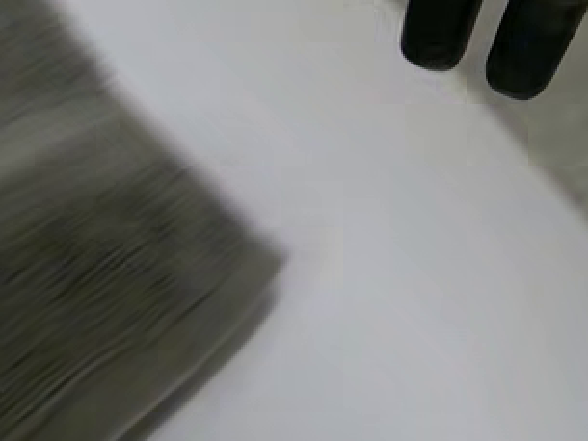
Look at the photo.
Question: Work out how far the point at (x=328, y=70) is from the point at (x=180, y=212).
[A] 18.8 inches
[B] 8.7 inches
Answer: B

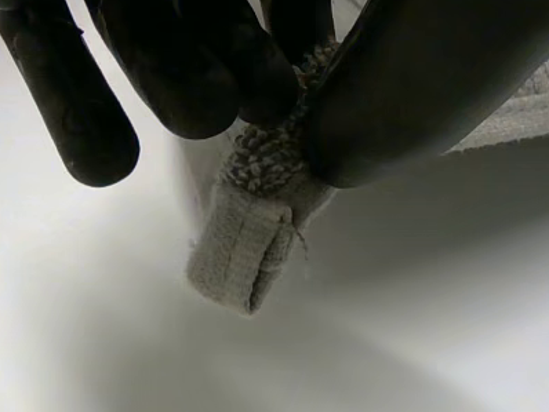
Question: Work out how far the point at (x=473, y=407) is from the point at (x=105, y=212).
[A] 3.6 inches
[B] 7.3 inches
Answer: B

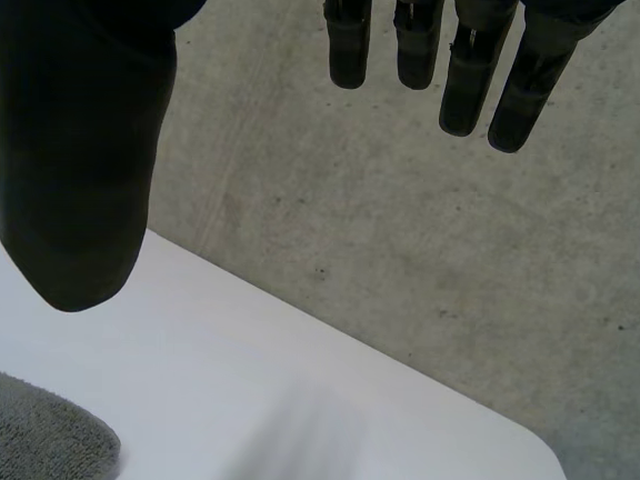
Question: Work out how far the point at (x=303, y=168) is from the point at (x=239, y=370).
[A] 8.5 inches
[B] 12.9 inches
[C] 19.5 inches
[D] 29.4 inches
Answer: B

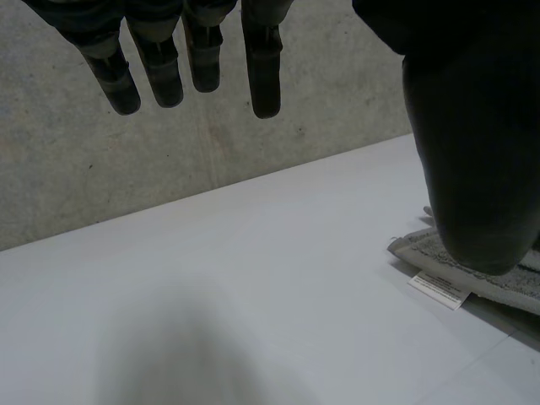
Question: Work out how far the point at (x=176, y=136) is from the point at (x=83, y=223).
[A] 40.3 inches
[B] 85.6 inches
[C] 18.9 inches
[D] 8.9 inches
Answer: D

